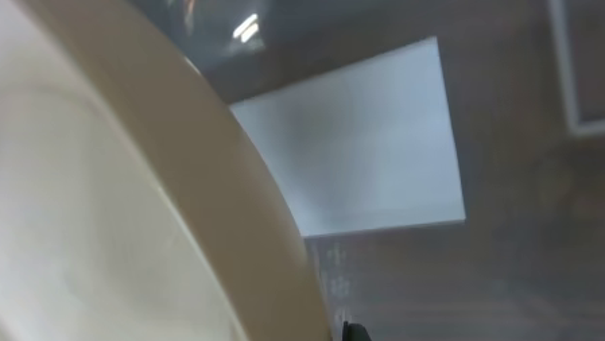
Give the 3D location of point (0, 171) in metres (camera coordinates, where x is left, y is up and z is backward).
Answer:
(0.086, 0.000, -0.126)

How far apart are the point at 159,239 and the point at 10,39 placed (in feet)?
0.193

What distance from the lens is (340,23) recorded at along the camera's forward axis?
200mm

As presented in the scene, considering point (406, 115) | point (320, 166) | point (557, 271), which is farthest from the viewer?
point (320, 166)

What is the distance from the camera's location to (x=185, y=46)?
25.3 cm

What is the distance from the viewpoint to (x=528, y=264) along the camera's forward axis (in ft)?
0.525

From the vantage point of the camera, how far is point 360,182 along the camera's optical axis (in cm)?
19.7

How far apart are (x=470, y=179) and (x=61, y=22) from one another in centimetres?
15.1

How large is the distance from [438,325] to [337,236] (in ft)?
0.192

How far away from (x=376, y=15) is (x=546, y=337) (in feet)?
0.478

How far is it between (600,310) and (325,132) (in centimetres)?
12.9

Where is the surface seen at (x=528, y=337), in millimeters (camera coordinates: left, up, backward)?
(-86, -64, -160)

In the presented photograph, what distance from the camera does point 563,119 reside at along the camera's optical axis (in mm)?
153

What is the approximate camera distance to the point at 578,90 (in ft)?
0.493

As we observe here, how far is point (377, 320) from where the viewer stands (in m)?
0.193

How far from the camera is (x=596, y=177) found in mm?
148

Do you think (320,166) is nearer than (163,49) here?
No

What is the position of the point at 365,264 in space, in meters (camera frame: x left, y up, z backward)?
(-0.029, -0.043, -0.196)

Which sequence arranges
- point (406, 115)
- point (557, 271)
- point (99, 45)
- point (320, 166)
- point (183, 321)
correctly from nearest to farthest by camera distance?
1. point (99, 45)
2. point (183, 321)
3. point (557, 271)
4. point (406, 115)
5. point (320, 166)

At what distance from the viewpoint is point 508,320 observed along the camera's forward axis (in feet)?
0.538

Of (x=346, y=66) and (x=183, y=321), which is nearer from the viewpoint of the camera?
(x=183, y=321)

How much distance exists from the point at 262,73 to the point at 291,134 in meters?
0.036

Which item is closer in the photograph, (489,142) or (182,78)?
(182,78)
